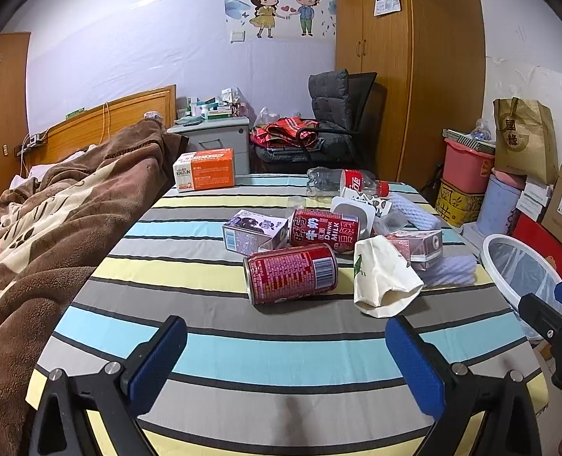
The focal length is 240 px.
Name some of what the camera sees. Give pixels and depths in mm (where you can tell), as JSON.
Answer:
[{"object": "chair", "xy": [339, 118], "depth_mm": 952}, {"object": "orange box", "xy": [206, 170], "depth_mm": 465}, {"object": "crushed paper cup", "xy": [382, 276], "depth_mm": 229}, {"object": "cola bottle", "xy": [343, 181]}, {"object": "striped table", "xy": [274, 354], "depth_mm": 181}, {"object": "red can", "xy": [291, 272], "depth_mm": 210}]

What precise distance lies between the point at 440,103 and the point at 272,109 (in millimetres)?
1040

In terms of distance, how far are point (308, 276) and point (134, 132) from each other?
114.2 centimetres

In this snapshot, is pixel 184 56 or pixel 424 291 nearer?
pixel 424 291

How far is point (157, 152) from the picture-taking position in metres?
0.885

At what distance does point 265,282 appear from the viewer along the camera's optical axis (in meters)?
0.204

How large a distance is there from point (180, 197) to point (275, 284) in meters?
0.345

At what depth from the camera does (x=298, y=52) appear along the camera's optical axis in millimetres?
1269

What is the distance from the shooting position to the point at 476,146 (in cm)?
67.6

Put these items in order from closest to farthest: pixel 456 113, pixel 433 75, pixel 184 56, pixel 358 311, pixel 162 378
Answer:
pixel 162 378 < pixel 358 311 < pixel 433 75 < pixel 456 113 < pixel 184 56

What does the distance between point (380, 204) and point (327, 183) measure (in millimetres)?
114

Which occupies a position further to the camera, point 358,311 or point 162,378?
point 358,311

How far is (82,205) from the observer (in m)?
0.561

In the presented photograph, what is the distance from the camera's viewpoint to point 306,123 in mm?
1116

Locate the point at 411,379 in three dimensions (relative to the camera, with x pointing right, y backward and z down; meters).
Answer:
(0.053, -0.070, 0.059)

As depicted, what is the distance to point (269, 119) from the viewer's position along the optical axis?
124.2cm

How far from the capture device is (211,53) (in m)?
1.180

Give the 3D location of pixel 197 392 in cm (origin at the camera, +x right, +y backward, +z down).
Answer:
(-6.7, -14.5, 12.7)
